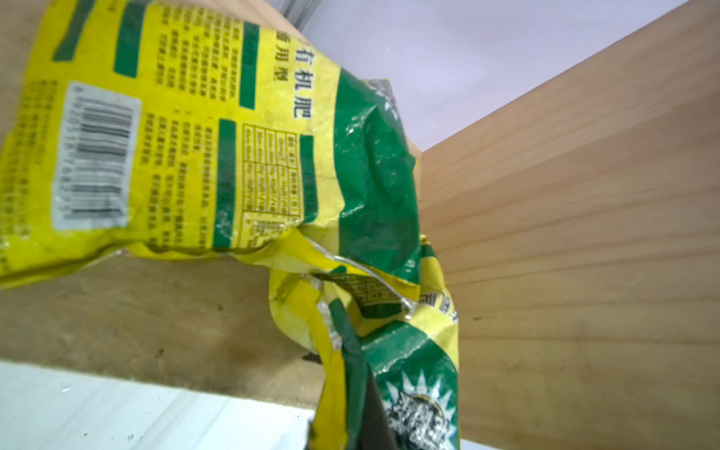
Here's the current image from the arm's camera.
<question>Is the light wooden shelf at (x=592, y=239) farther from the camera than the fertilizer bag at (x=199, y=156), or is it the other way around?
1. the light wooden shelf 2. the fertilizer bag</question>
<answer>1. the light wooden shelf</answer>
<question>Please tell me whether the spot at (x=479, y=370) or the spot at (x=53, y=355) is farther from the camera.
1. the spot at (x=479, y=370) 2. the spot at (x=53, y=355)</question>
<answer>1. the spot at (x=479, y=370)</answer>
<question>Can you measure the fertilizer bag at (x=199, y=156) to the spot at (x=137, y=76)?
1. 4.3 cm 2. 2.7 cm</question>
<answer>2. 2.7 cm</answer>
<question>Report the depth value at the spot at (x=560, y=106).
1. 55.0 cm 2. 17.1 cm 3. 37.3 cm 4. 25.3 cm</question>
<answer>2. 17.1 cm</answer>
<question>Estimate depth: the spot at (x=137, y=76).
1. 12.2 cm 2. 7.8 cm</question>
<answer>2. 7.8 cm</answer>
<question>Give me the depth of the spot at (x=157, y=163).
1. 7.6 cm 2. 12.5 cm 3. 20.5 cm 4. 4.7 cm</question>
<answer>1. 7.6 cm</answer>
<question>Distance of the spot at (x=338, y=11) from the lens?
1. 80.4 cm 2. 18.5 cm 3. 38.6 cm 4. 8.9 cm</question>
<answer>3. 38.6 cm</answer>
